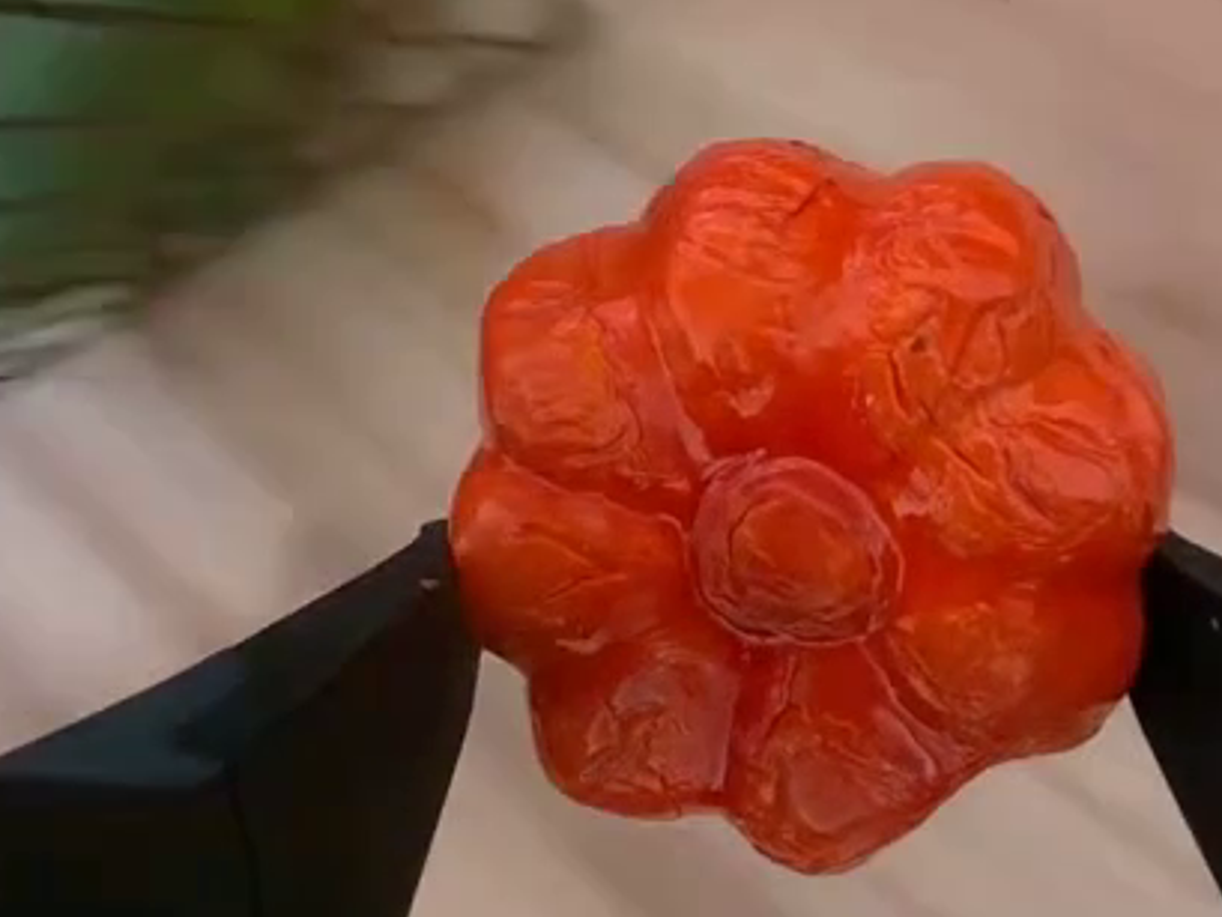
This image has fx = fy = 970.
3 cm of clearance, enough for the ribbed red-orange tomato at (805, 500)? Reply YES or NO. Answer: NO.
